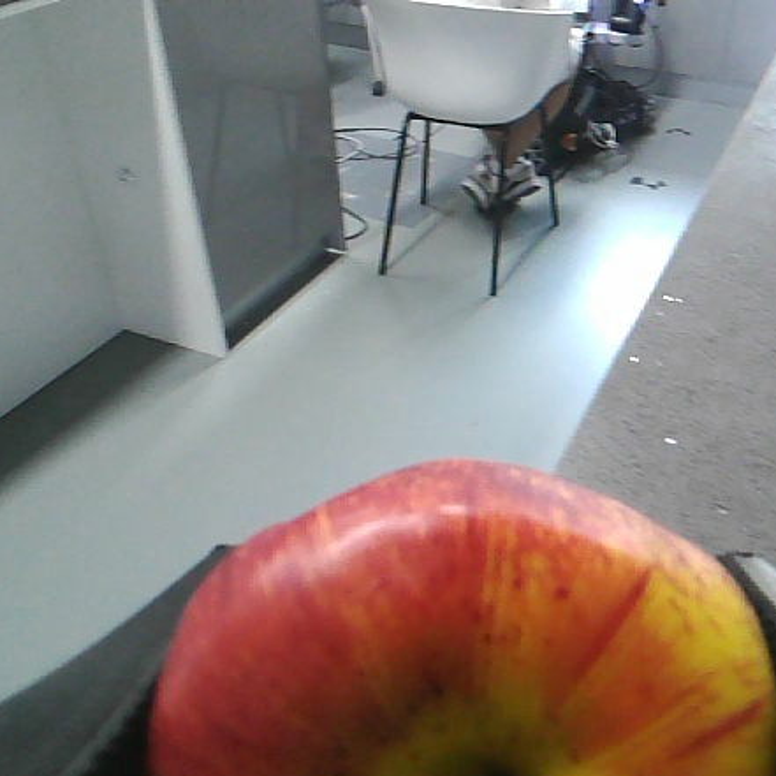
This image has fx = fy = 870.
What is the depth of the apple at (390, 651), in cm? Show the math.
Physical size: about 6.2 cm
Endpoints: (169, 651), (768, 651)
Apparent size = 768 - 169 = 599 px
Distance = focal length * physical size / apparent size = 870 * 6.2 / 599 = 9.0 cm
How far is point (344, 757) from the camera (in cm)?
8.2
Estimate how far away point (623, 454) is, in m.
0.693
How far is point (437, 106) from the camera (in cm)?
237.5
